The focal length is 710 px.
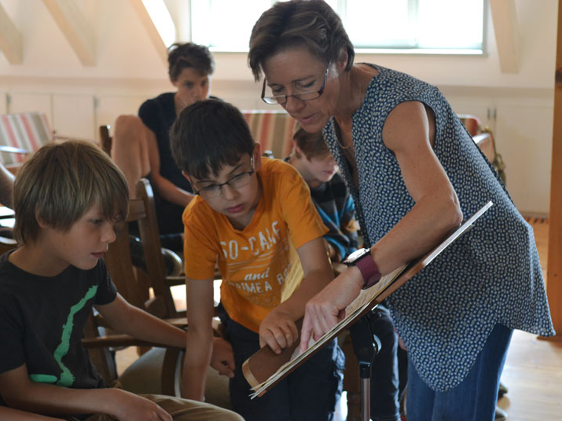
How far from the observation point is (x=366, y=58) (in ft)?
20.7

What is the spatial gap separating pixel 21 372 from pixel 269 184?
70 centimetres

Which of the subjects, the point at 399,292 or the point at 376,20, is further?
the point at 376,20

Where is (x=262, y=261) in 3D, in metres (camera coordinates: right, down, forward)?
(-0.05, 0.12, 1.70)

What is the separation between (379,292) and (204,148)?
72cm

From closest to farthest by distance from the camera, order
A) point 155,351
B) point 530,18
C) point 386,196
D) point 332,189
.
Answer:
point 386,196
point 155,351
point 332,189
point 530,18

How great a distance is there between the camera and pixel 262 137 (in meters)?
4.79

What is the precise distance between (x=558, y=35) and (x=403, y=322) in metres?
2.29

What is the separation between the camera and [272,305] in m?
1.75

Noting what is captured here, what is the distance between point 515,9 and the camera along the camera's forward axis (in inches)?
221

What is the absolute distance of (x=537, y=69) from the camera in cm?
578

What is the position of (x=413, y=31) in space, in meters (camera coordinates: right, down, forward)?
(1.17, -1.58, 6.23)

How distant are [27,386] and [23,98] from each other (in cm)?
703

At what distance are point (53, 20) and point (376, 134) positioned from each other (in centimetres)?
692

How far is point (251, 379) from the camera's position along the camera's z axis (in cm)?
110

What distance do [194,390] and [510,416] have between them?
1487 millimetres

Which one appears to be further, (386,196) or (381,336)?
(381,336)

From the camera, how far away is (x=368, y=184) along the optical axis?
4.47 ft

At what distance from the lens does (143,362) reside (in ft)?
6.70

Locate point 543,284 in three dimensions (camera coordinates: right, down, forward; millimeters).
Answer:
(551, 156, 1483)

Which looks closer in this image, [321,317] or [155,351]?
[321,317]

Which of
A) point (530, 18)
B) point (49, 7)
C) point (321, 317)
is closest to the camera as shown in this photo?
point (321, 317)

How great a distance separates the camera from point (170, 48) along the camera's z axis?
12.3 ft
